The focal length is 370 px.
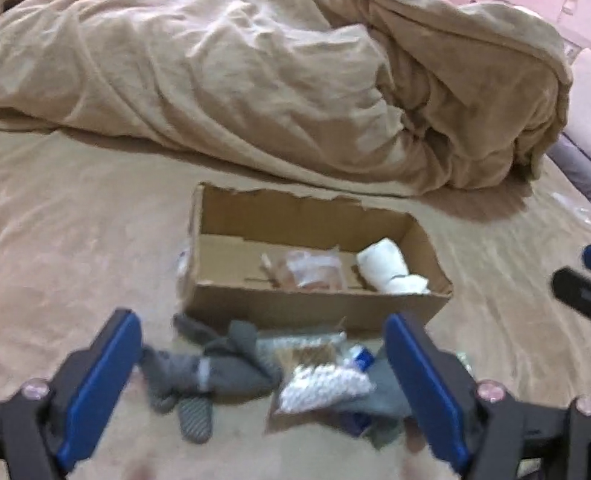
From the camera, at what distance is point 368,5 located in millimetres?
511

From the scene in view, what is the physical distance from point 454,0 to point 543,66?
253.8 cm

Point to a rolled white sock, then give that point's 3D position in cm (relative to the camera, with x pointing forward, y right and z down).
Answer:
[389, 265], at (39.1, 10.1, 2.8)

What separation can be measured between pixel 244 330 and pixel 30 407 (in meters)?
0.220

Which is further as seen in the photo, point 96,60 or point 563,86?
point 563,86

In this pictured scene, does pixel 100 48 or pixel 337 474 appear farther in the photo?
pixel 100 48

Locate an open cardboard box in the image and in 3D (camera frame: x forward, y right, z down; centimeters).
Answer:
[238, 300], at (28.9, -4.4, 4.9)

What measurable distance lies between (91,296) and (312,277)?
205mm

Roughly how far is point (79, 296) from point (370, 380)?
26.4 centimetres

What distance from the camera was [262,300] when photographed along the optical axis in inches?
11.49

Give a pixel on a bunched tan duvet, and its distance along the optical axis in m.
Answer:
(238, 72), 0.451 m

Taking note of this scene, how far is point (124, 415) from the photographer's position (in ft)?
0.793

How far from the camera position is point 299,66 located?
1.511ft

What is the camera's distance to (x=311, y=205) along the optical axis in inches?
15.45

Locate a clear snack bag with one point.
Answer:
(310, 265)

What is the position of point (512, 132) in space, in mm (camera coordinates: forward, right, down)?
(511, 358, -167)

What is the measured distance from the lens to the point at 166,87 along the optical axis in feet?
1.440

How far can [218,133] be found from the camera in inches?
18.45

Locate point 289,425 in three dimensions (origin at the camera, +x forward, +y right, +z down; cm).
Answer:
(28.0, -0.2, 15.4)

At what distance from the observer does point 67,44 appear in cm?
38.7

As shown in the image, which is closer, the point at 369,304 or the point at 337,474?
the point at 337,474
